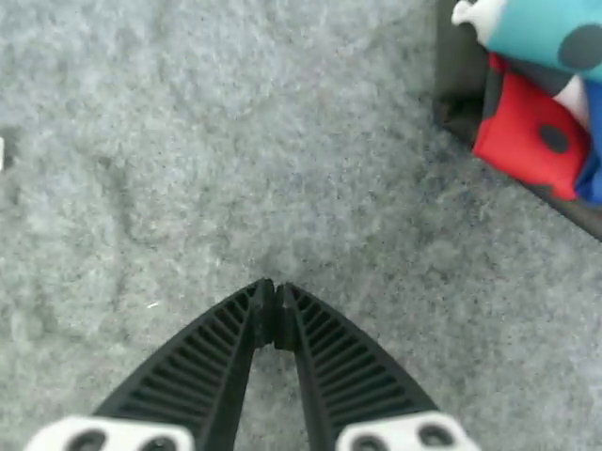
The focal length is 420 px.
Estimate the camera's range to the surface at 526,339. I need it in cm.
14.2 cm

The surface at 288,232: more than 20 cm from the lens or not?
No

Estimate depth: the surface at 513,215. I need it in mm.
147 mm

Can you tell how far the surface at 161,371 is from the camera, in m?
0.094 m

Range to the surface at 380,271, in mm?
145 mm

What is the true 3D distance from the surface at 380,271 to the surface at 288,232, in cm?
3.4 cm

